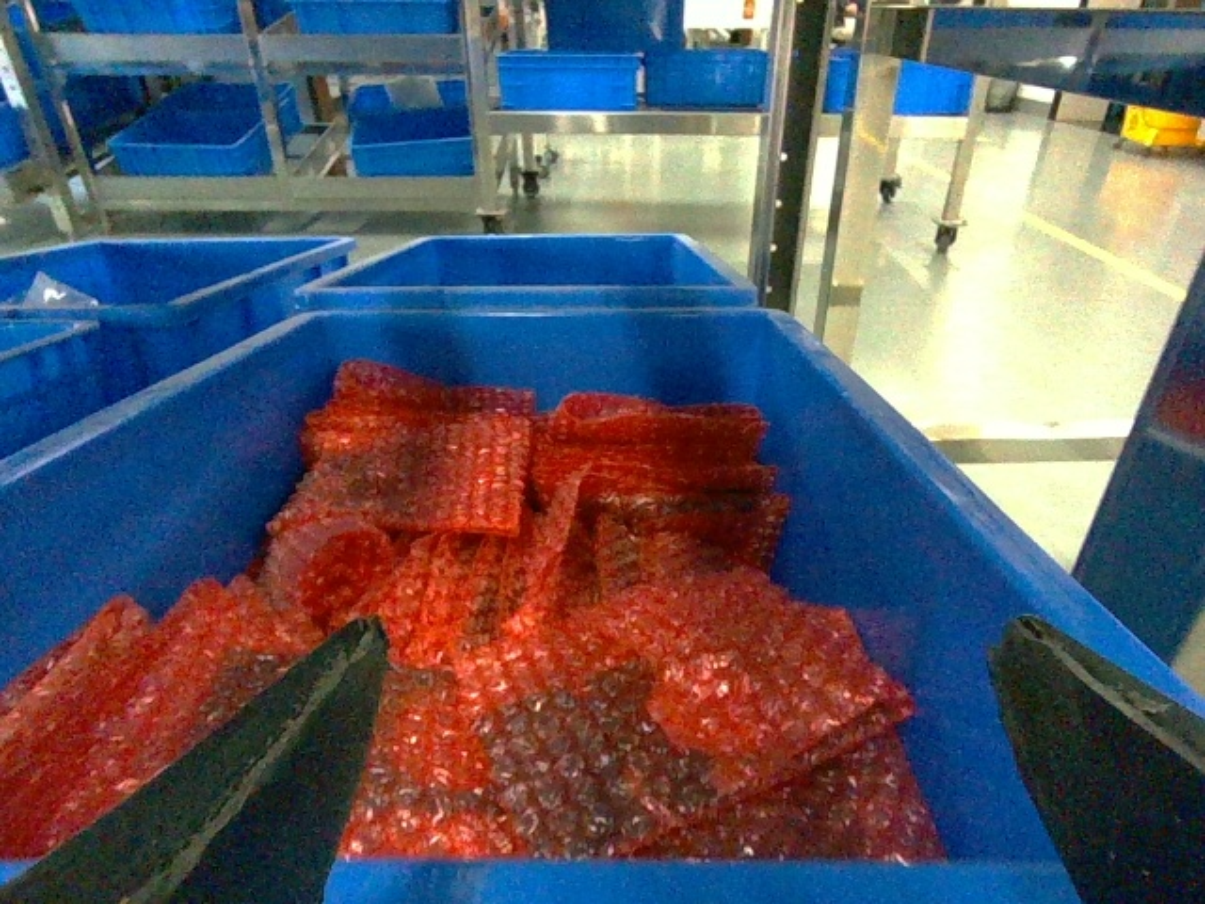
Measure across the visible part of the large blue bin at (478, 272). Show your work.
Actual size ≈ 35.2 cm
Edges: (335, 273), (735, 271)
Size in the image = √((735 - 335)² + (273 - 271)²) = 400 px
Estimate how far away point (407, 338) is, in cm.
54.4
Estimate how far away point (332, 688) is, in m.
0.082
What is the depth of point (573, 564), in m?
0.371
